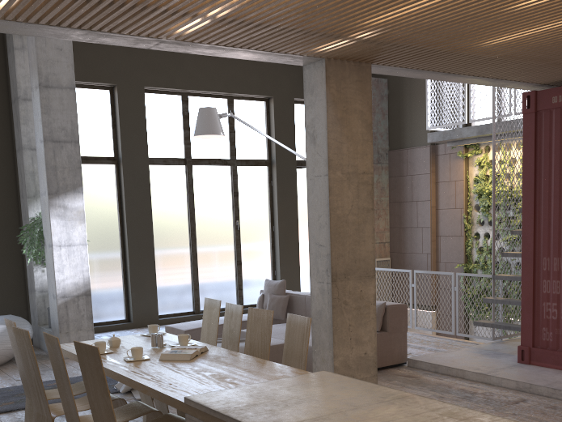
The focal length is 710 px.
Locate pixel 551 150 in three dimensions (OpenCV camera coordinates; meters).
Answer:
(2.98, -0.66, 7.90)

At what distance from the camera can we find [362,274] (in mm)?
6563

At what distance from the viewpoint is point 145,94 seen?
43.6 ft

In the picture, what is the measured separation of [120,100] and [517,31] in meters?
8.51

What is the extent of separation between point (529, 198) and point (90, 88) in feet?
25.8

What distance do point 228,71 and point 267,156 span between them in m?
1.81

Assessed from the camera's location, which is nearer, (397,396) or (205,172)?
(397,396)

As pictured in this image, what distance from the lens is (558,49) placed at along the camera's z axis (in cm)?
635

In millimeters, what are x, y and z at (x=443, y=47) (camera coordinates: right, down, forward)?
(1352, -1337, 6117)

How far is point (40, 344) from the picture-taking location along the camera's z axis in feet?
35.9

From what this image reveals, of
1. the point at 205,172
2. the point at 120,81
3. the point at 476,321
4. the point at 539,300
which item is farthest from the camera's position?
the point at 205,172

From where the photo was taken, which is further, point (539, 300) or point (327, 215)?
point (539, 300)

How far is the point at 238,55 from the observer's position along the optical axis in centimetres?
616

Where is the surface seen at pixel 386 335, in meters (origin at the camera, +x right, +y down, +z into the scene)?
(1.29, 1.52, 8.54)

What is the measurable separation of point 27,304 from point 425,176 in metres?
7.50

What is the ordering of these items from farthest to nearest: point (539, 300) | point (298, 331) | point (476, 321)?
point (476, 321) > point (539, 300) > point (298, 331)

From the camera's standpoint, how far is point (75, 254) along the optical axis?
10.2 m

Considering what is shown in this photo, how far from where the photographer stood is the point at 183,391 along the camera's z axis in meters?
4.25

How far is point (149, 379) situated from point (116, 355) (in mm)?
980

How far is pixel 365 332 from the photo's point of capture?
657 cm

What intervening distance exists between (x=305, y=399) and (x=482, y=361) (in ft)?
16.8

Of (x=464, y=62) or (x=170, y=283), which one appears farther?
(x=170, y=283)

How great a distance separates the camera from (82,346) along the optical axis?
4.37 m
